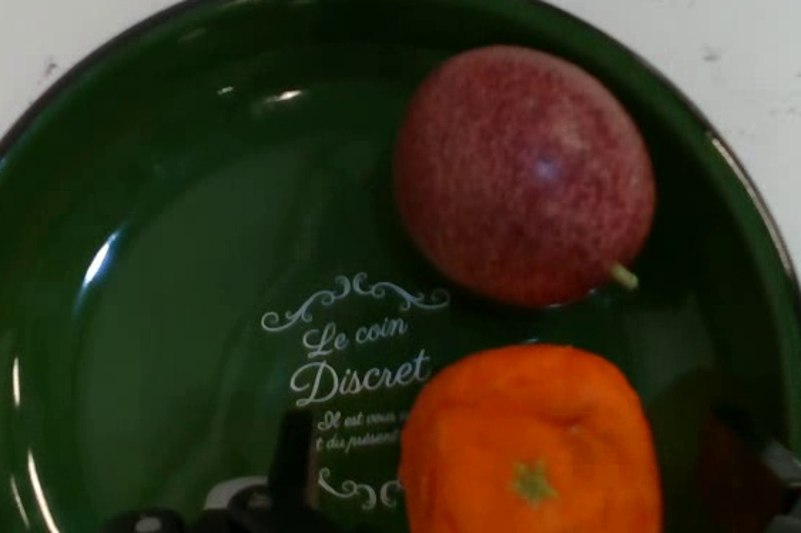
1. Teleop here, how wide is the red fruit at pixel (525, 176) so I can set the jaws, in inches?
Maybe 2.5 in.
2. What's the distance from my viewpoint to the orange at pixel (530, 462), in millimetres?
Maybe 183 mm.
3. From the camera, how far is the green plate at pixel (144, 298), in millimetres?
Estimated at 251 mm.
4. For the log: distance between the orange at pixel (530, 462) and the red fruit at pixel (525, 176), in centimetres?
~6.2 cm
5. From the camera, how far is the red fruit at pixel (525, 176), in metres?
Looks like 0.191 m.
